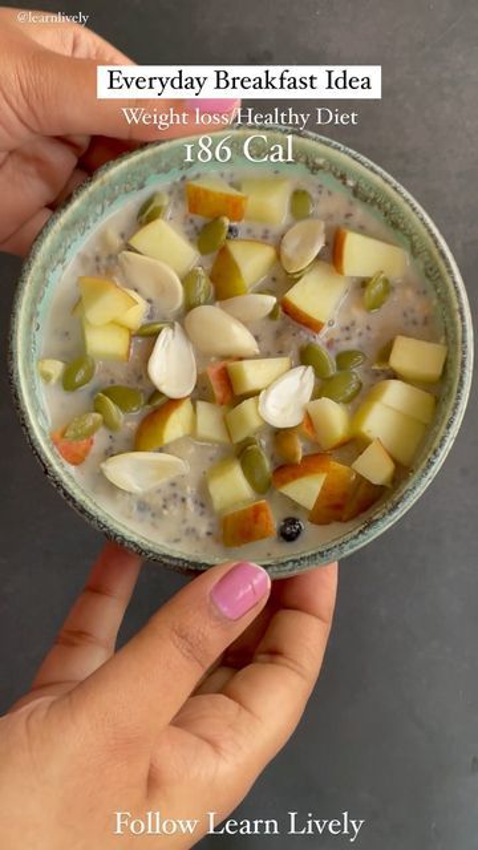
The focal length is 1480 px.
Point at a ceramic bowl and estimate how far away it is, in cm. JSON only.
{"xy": [166, 171], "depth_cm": 40.4}
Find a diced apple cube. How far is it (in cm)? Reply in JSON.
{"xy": [367, 255], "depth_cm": 39.5}
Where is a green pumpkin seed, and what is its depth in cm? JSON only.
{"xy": [256, 468], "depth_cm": 38.7}
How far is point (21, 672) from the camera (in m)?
0.476
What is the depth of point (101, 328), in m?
0.394
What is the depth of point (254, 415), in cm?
38.8
